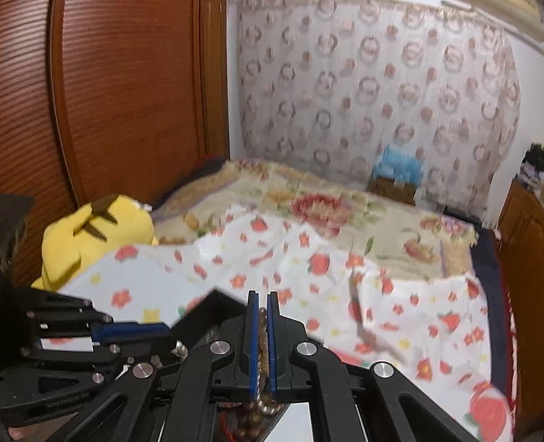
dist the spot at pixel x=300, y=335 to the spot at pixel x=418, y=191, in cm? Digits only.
199
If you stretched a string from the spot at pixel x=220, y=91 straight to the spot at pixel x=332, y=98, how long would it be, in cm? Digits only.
92
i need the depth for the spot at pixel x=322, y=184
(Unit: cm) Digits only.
127
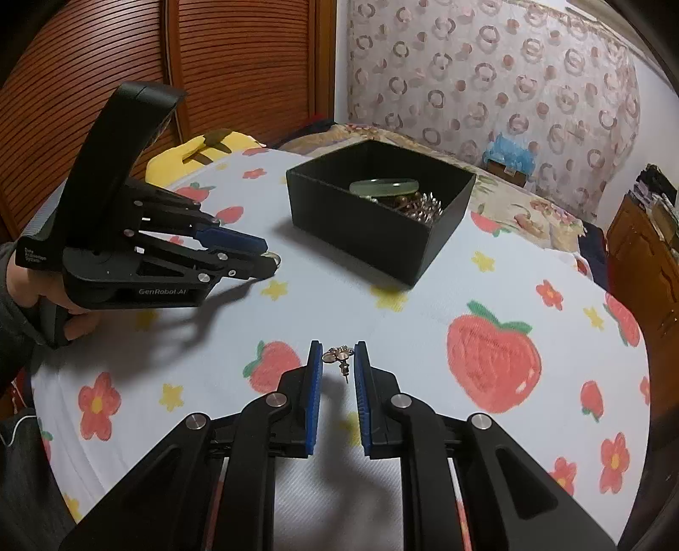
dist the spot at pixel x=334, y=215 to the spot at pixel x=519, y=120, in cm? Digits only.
198
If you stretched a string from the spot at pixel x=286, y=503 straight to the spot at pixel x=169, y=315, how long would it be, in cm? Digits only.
15
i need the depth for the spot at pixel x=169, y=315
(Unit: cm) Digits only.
17
